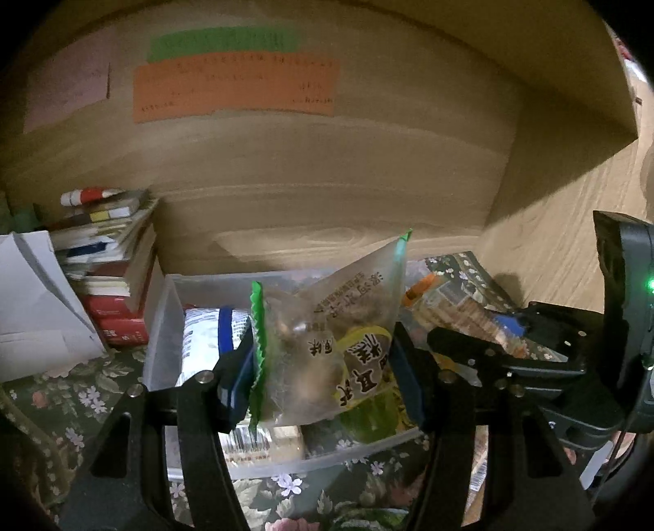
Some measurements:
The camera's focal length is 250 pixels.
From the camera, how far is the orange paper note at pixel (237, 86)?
17.7 centimeters
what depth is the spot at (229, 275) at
20.0 centimeters
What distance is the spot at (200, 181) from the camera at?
22.3 centimeters
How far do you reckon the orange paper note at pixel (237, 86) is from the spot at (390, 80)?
15.6 centimeters
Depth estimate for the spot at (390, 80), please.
20.9 centimeters
